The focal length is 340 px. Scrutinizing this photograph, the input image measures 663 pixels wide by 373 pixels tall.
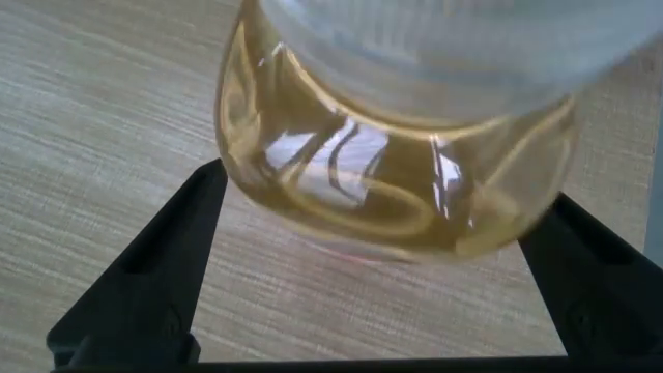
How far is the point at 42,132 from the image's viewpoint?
0.672ft

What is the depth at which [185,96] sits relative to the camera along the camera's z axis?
21.4 centimetres

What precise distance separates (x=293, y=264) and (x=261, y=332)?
0.128 ft

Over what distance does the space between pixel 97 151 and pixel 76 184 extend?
23 mm

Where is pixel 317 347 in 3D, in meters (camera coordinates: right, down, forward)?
(-0.007, 0.088, 0.180)

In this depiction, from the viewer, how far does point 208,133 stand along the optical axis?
0.682ft

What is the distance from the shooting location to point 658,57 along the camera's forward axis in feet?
0.78

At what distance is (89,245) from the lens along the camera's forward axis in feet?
0.62

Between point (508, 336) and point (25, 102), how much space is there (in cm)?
32.1

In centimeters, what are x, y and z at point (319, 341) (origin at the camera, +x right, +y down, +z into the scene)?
(-0.6, 8.4, 18.0)

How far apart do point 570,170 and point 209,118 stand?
9.00 inches

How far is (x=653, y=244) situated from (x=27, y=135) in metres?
0.39

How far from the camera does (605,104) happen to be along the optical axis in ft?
0.74

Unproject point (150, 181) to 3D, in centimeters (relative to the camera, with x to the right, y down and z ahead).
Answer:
(-10.6, -0.1, 19.9)

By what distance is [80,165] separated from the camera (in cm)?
20.0

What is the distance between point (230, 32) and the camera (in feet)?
0.75

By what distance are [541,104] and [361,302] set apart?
179 mm

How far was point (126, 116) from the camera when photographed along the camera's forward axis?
0.686ft
